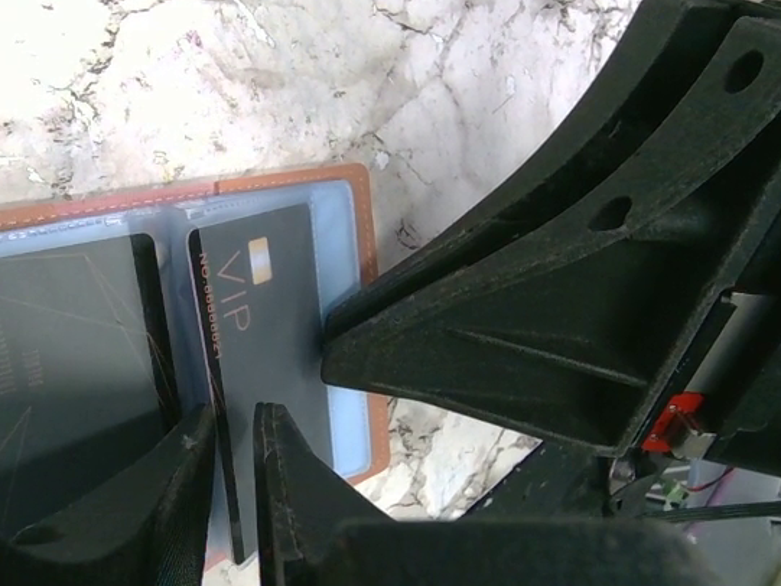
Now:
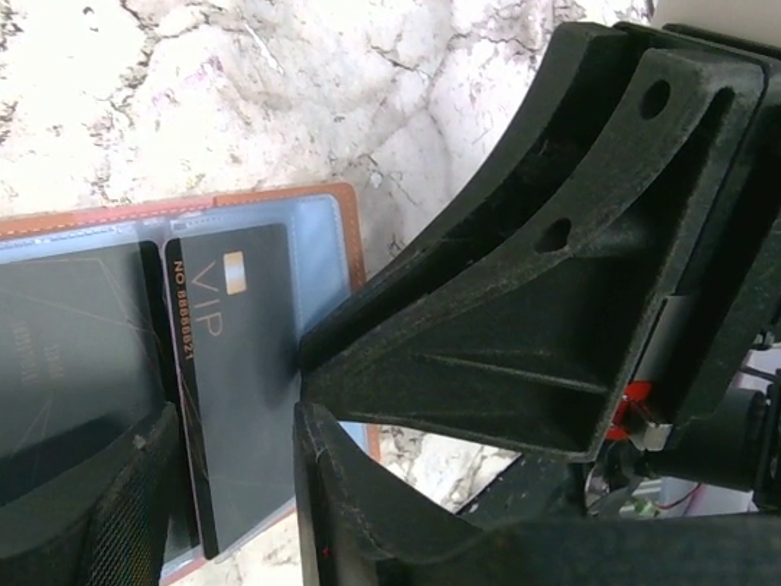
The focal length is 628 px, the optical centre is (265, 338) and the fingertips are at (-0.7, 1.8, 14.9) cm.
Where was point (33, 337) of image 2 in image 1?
[10, 341]
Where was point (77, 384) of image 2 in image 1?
[59, 393]
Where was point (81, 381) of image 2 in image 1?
[64, 389]
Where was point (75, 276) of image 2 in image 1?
[57, 274]
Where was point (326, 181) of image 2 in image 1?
[326, 164]
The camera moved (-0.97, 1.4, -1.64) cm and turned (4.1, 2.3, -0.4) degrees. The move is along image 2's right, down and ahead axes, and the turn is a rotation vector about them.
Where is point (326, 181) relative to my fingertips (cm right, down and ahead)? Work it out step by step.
Match in image 1: (326, 164)
Lens distortion: small
Without the rotation = (326, 164) rotated by (-4.1, -2.3, 0.4) degrees = (301, 212)
Shift in y = 212 - 181 = 31 px
Pixels from centre = 212 - 338 = -126 px
Depth = (focal length · move down - pixels from centre · move ahead) / shift = (628 · 1.4 - (-126) · (-1.64)) / 31 = (879.2 - 206.64) / 31 = 672.56 / 31 = 21.7 cm
Right of the camera = (x - centre x) · depth / focal length = (326 - 265) · 21.7 / 628 = 2.1 cm
Down from the camera = (y - centre y) · depth / focal length = (181 - 338) · 21.7 / 628 = -5.4 cm
From the fingertips = (right, down, depth) - fingertips = (2.1, -5.4, 21.7) - (-0.7, 1.8, 14.9) = (2.8, -7.2, 6.8) cm
Between the fingers? no
